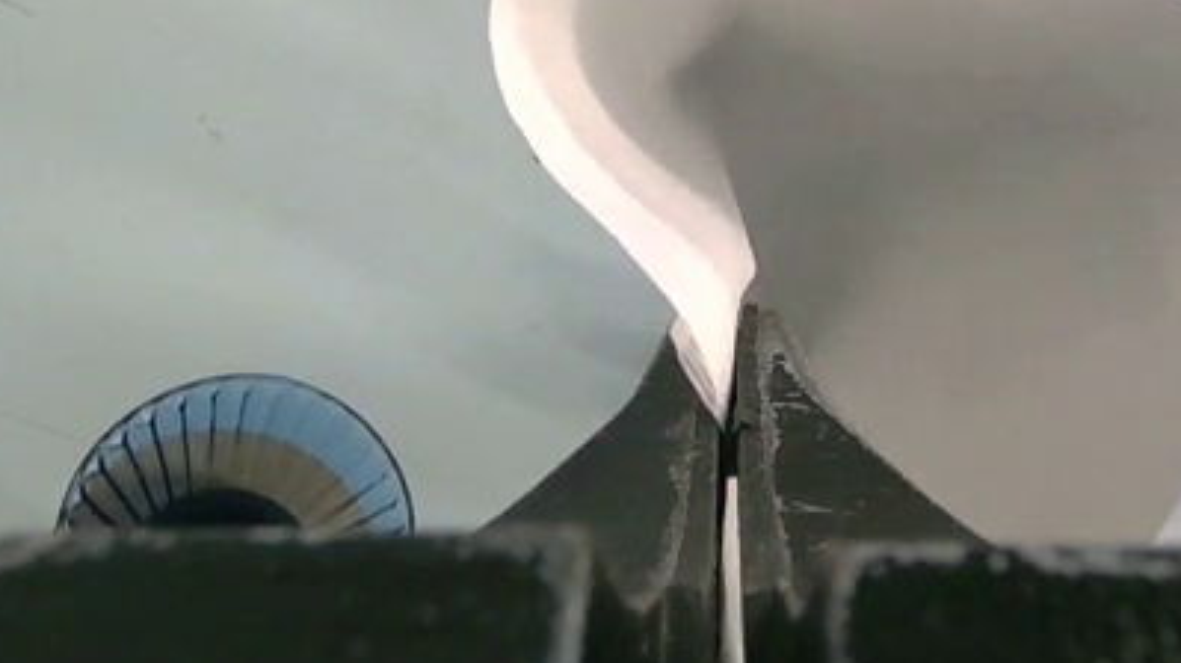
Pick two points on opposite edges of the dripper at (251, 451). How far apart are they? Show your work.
Real size ≈ 8.4 cm
Opposite edges: (88, 450), (392, 453)
Size in the image = √((392 − 88)² + (453 − 450)²) = 304 px
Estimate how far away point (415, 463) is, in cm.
56.5
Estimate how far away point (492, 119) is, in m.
0.695
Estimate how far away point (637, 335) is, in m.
0.664
